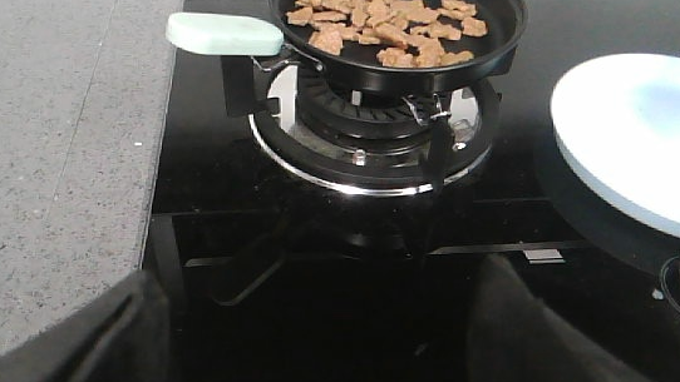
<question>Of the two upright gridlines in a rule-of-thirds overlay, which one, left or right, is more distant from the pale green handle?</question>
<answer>right</answer>
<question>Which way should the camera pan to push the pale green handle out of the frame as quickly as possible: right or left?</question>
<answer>right</answer>
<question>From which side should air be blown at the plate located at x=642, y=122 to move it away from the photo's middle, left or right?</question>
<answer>left</answer>
